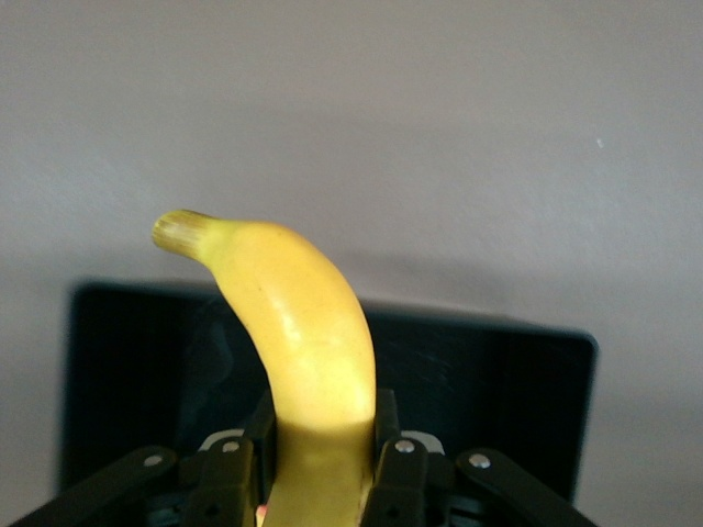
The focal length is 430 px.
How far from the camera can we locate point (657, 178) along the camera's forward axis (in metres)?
0.358

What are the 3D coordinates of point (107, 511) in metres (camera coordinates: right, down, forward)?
(-0.054, 0.053, 0.092)

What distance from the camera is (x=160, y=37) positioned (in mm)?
330

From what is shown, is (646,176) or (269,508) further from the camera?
(646,176)

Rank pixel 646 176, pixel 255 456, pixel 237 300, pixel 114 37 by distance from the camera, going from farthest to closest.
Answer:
1. pixel 646 176
2. pixel 114 37
3. pixel 237 300
4. pixel 255 456

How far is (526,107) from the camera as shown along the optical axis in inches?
13.69

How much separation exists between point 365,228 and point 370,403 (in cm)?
22.4

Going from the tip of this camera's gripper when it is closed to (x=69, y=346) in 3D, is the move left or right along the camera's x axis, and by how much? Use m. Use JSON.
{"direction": "left", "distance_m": 0.150}

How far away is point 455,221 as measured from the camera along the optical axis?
1.153ft

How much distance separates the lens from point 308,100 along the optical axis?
339mm

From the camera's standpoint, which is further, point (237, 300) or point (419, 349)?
point (419, 349)

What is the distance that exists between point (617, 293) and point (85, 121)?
460mm

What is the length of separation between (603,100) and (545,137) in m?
0.058

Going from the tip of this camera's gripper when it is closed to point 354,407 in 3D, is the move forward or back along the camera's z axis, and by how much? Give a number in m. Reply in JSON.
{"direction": "back", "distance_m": 0.031}

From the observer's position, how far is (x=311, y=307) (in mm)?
134

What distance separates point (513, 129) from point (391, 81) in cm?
10.7

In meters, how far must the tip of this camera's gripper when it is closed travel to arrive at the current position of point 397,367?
0.197

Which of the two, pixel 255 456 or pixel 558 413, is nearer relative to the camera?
pixel 255 456

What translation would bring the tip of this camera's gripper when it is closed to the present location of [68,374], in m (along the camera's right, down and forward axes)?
(-0.151, -0.002, 0.073)

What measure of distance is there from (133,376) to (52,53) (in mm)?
256

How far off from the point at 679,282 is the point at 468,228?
19.3 cm

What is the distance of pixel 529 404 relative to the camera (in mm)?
329

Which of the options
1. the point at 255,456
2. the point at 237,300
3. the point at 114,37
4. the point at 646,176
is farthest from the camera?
the point at 646,176

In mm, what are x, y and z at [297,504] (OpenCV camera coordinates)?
(-18, 72, 129)

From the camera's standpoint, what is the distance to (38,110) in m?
0.329

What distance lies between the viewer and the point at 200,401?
1.141 feet

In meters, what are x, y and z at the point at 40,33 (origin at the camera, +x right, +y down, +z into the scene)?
(-0.242, -0.180, 0.325)
